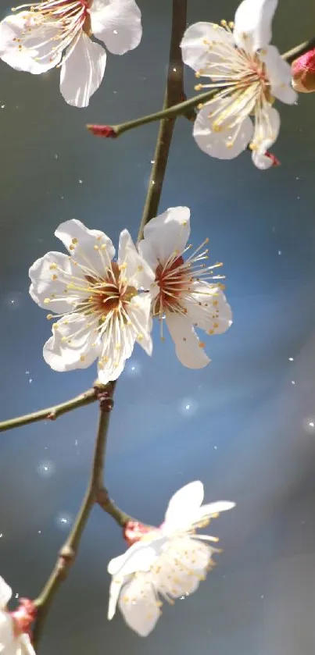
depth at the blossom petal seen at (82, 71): 0.166 meters
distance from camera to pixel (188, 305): 0.161 meters
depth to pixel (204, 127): 0.152 meters
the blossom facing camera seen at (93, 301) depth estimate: 0.162 meters
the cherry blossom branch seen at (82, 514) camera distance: 0.168 meters
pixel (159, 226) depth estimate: 0.152 meters
